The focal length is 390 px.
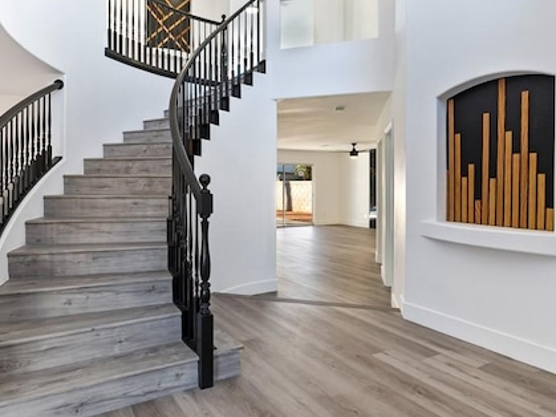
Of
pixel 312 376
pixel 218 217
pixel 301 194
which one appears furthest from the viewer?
pixel 301 194

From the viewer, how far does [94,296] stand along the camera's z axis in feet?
8.42

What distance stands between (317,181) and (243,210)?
8643 millimetres

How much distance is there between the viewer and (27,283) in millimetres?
2525

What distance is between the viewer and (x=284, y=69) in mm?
4867

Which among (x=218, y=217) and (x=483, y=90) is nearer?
(x=483, y=90)

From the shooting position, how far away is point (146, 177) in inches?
146

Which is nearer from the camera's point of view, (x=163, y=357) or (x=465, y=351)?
(x=163, y=357)

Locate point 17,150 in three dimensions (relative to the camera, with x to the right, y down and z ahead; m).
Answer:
(-2.18, -0.48, 3.02)

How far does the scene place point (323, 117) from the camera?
20.9ft

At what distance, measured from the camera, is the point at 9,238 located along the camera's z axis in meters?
2.70

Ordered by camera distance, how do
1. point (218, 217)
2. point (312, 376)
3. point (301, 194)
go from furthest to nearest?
point (301, 194) > point (218, 217) > point (312, 376)

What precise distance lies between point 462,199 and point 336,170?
32.6 ft

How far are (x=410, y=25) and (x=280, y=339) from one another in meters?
3.08

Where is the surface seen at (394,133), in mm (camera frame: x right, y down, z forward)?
(1275, -847, 4504)

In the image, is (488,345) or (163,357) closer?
(163,357)

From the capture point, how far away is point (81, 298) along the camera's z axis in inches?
99.7

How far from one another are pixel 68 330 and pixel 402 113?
3501 mm

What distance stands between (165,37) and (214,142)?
367cm

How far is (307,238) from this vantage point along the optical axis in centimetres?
1022

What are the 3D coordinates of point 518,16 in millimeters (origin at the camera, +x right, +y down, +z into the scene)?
(1712, -1392, 2974)

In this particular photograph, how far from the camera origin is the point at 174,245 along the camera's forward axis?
114 inches

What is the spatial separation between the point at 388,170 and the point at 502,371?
9.72 feet
